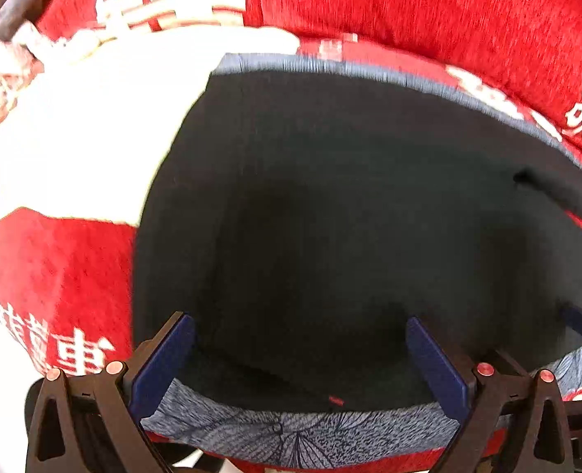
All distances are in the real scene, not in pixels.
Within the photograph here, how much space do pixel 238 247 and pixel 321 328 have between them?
2.54 inches

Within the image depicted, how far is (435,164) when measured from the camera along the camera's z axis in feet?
0.537

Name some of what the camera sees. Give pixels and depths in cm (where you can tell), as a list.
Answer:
- grey patterned cloth (296, 429): 11.6 cm
- cover (91, 133)

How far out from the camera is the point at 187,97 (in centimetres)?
20.6

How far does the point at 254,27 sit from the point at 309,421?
489 mm

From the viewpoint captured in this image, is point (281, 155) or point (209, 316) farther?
point (281, 155)

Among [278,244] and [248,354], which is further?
[278,244]

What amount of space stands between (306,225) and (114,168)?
0.556ft

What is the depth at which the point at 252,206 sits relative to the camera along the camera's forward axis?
153mm

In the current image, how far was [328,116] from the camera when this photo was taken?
18.1 centimetres

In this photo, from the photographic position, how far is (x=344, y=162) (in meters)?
0.162

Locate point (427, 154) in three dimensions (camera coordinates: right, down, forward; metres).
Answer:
(0.104, -0.063, 0.167)

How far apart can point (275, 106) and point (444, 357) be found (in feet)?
0.661

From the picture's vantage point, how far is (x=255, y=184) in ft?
0.521

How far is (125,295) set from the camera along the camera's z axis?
141 mm

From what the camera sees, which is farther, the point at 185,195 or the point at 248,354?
the point at 185,195

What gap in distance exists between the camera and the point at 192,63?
0.234 metres

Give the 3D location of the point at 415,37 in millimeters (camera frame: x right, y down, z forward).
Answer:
(190, -311, 267)
